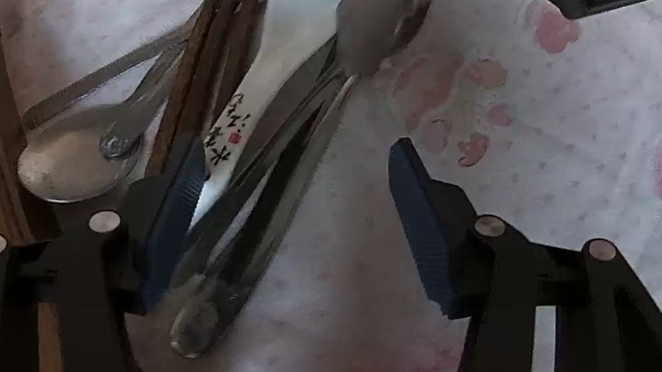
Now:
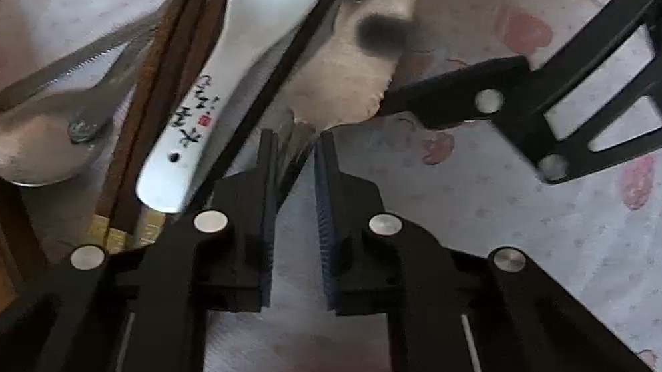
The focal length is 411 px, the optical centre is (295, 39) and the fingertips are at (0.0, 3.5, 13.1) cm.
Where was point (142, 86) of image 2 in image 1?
[174, 99]
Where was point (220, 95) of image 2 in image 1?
[252, 111]
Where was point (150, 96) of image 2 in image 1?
[183, 108]
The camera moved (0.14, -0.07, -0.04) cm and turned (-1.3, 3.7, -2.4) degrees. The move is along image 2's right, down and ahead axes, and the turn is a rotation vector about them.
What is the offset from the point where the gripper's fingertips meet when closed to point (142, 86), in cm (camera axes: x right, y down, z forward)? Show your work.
In image 1: (174, 99)
Lens distortion: small
Corrected for the turn = (174, 99) rotated by (1.3, -3.7, 2.4) degrees = (143, 85)
Disparity in x = 143 - 142 = 1 px, too small to triangulate
Depth ≈ 14.9 cm
Right of the camera ≈ -5.9 cm
Down from the camera ≈ 1.8 cm
From the fingertips = (right, down, depth) - fingertips = (-5.9, 1.8, 14.9) - (0.0, 3.5, 13.1) = (-5.9, -1.7, 1.8) cm
Is that point where the fingertips would close? no
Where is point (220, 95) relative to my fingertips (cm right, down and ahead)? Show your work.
In image 1: (252, 111)
Lens distortion: small
Corrected for the turn = (252, 111) rotated by (1.3, -3.7, 2.4) degrees = (222, 100)
Disparity in y = 100 - 95 = 5 px, too small to triangulate
Depth ≈ 13.9 cm
Right of the camera = (x - centre x) · depth / focal length = (220 - 295) · 13.9 / 411 = -2.5 cm
Down from the camera = (y - centre y) · depth / focal length = (95 - 39) · 13.9 / 411 = 1.9 cm
From the fingertips = (right, down, depth) - fingertips = (-2.5, 1.9, 13.9) - (0.0, 3.5, 13.1) = (-2.5, -1.6, 0.8) cm
Is that point where the fingertips would close? maybe
